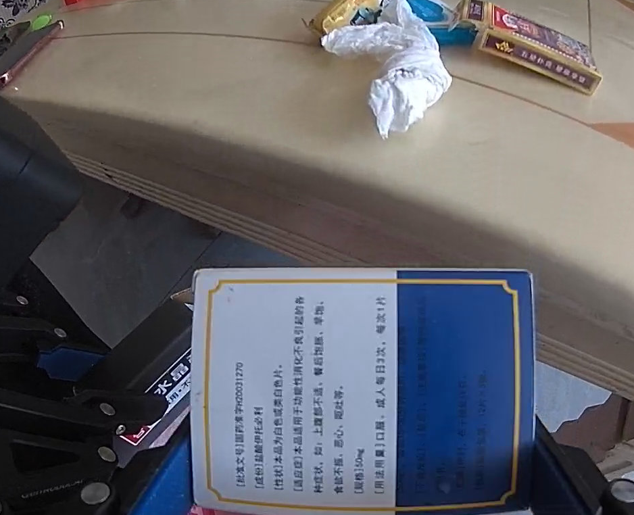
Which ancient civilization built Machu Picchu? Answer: The Inca built Machu Picchu.
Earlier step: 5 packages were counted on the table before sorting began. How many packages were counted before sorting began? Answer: 5 packages were counted before sorting began.
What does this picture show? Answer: A black gripper is at the bottom of the view with a blue and white box printed with Chinese text, in front of a beige table holding a crumpled white tissue and some small packages.
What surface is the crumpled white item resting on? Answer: A beige tabletop.
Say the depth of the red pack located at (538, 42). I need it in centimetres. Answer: 22.6cm.
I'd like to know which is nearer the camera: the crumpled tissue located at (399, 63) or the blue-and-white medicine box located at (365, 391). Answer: The blue-and-white medicine box.
